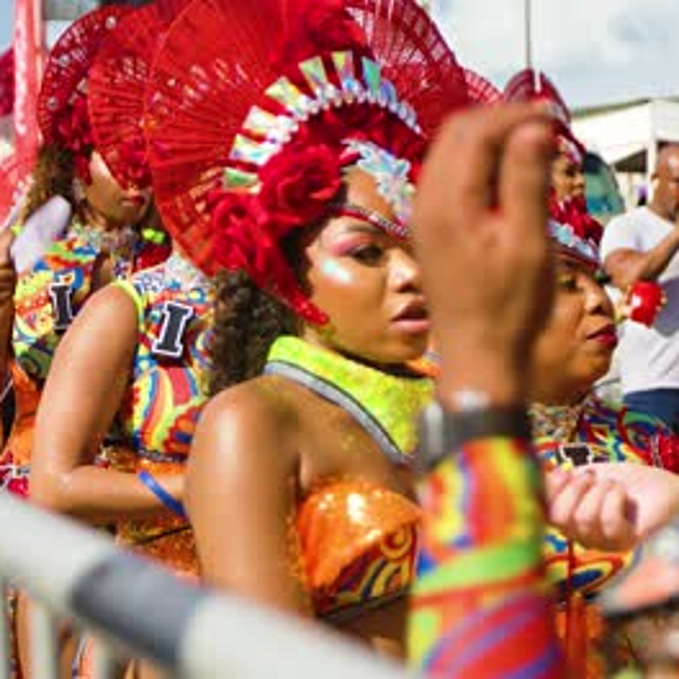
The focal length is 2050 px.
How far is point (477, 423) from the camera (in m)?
1.576
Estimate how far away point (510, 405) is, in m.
1.582
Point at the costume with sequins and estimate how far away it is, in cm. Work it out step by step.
Pixel: (163, 399)
Edge pixels: (155, 559), (173, 253)
Size in pixels = √((173 - 155)² + (559 - 253)²) = 307 px
Real size ≈ 43.2 cm
Depth = focal length · real size / size in pixels = 2050 · 43.2 / 307 = 288.5 cm
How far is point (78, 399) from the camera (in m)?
2.717
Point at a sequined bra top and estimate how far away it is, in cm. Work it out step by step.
Pixel: (356, 510)
Edge pixels: (351, 361), (363, 610)
Size in pixels = √((363 - 351)² + (610 - 361)²) = 249 px
Real size ≈ 26.9 cm
Depth = focal length · real size / size in pixels = 2050 · 26.9 / 249 = 221.5 cm
